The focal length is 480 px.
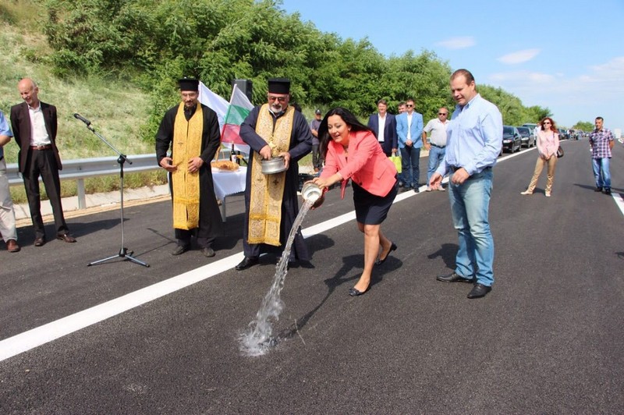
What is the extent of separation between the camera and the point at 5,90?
45.6ft

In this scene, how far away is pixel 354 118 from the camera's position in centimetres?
443

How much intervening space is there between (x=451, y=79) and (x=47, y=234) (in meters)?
5.92

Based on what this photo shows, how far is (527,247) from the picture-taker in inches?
261

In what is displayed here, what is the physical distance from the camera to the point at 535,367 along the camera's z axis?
332 cm

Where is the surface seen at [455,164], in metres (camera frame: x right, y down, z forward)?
(1.40, -0.42, 4.66)

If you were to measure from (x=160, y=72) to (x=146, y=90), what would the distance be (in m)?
0.90

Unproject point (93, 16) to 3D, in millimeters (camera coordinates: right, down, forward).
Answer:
(-7737, -6768, 16969)

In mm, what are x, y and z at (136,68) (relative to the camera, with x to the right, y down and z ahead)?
(-6823, -5401, 18547)

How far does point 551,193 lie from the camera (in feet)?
40.9

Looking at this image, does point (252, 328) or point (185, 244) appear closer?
point (252, 328)

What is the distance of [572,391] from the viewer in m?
3.02

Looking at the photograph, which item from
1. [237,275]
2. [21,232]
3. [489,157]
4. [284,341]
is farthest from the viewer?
[21,232]

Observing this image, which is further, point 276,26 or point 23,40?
point 276,26

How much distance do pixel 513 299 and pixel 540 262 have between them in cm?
158

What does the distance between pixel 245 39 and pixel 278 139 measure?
15.3 meters

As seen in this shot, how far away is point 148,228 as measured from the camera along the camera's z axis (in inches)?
290

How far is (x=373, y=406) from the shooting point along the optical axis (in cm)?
283

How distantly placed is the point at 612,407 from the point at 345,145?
284 centimetres

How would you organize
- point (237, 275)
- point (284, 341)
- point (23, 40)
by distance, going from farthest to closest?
point (23, 40) > point (237, 275) > point (284, 341)

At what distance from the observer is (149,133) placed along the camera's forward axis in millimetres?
15055

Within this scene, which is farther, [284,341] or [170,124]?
[170,124]

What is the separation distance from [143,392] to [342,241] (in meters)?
4.11
